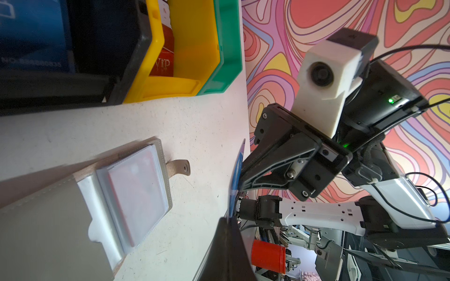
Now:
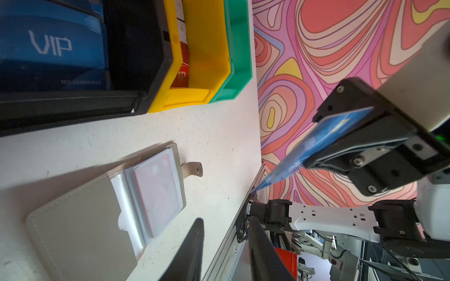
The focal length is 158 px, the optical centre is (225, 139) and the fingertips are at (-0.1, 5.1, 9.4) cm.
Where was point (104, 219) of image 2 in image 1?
[71, 230]
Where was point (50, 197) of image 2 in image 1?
out of view
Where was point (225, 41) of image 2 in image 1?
[213, 26]
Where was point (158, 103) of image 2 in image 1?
[136, 92]
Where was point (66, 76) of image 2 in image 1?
[9, 52]
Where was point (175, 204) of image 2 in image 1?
[160, 207]
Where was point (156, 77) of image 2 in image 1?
[131, 59]
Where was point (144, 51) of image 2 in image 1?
[116, 26]
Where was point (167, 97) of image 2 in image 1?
[147, 85]
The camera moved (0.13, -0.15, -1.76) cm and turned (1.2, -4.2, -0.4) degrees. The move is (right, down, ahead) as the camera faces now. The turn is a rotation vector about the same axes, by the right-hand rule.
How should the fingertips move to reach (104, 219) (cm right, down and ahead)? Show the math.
Match in image 1: (71, 230)
Lens distortion: small
Corrected for the turn = (71, 230) rotated by (-1.2, 4.2, 0.4) degrees = (90, 227)
Disparity in x = 90 - 104 = -14 px
Pixels from centre = 90 - 225 = -135 px
Depth = (focal length × move right - pixels from centre × move ahead) / disparity = (158 × 0.13 - (-135) × (-1.76)) / (-14) = (20.54 - 237.6) / (-14) = -217.06 / (-14) = 15.5 cm
Right of the camera ≈ -12.0 cm
Down from the camera ≈ 7.5 cm
From the fingertips = (right, down, depth) - fingertips = (-12.0, 7.5, 15.5) - (-0.1, 5.1, 9.4) = (-11.9, 2.4, 6.1) cm
Between the fingers? no
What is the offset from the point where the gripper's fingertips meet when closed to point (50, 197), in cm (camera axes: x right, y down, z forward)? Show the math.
Match in image 1: out of view, so can't triangulate
Estimated depth ≈ 12.4 cm
Right of the camera ≈ -13.9 cm
Down from the camera ≈ 4.3 cm
From the fingertips = (right, down, depth) - fingertips = (-13.9, 4.3, 12.4) - (-0.1, 5.1, 9.4) = (-13.8, -0.8, 3.0) cm
Between the fingers? no
